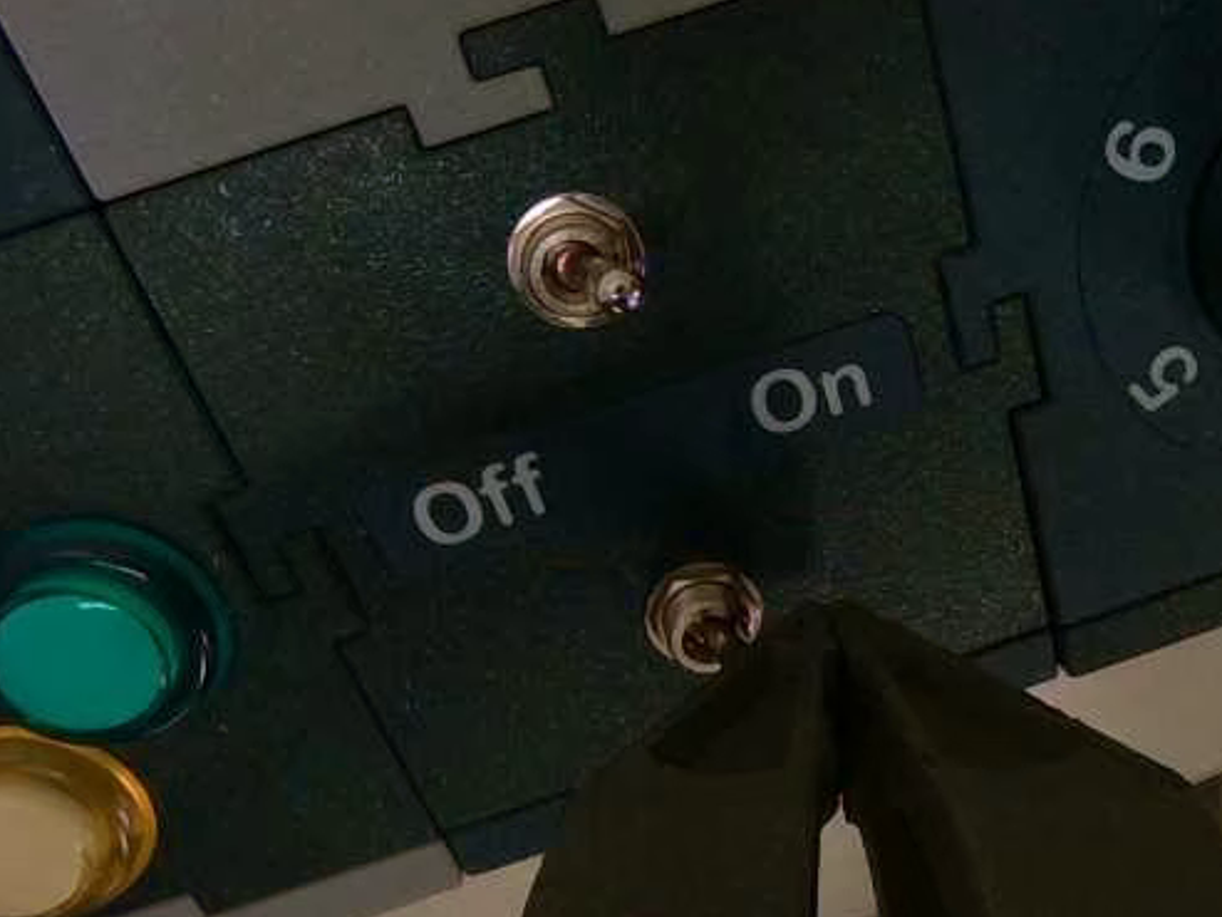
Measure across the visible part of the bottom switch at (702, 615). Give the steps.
Actual span ≈ 1.6 cm
Edges: (668, 657), (740, 571)
Apparent span = √((740 - 668)² + (657 - 571)²) = 112 px
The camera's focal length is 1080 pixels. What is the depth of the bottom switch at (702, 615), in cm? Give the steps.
Distance = focal length × actual span / apparent span = 1080 × 1.6 / 112 = 15.4 cm
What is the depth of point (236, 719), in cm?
15.0
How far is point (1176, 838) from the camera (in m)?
0.077
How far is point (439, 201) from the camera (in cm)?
12.9
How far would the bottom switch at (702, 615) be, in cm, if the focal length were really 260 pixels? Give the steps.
Distance = focal length × actual span / apparent span = 260 × 1.6 / 112 = 3.7 cm
